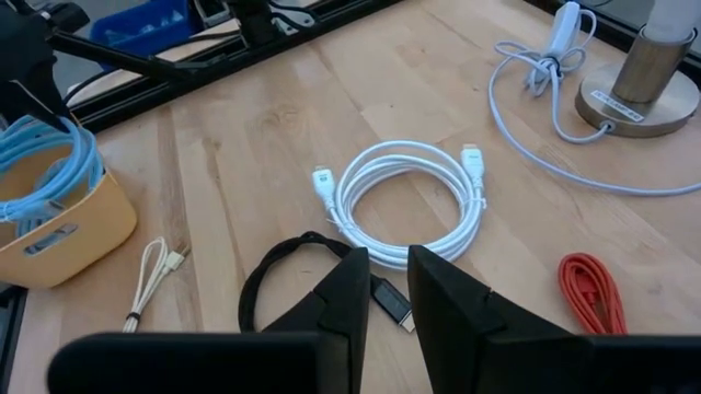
[INFO] lens-to-point (113, 23) distance: 79.7 inches.
[INFO] point (636, 115) camera range: 13.0 inches.
[INFO] straight-line distance point (113, 23) to point (422, 31): 88.6 inches.
[INFO] lens-to-point (647, 197) distance: 11.8 inches.
